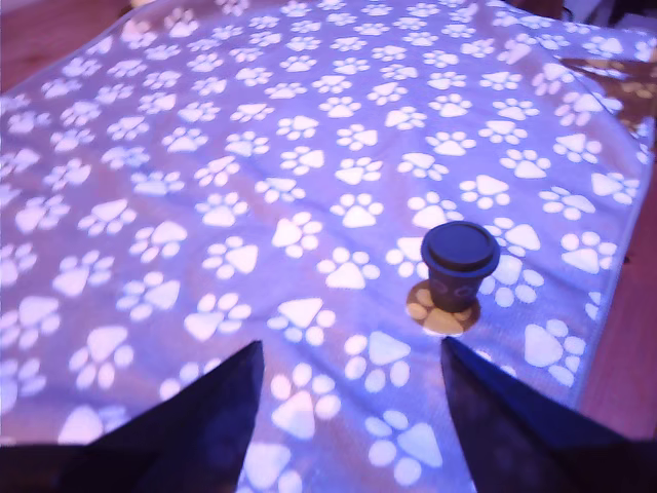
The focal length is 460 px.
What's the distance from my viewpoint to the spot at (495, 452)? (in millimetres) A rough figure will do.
Estimated at 92 mm.
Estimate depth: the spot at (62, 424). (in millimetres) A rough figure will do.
That's 204 mm.
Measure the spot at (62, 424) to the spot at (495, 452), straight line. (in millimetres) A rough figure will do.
Approximately 191 mm.
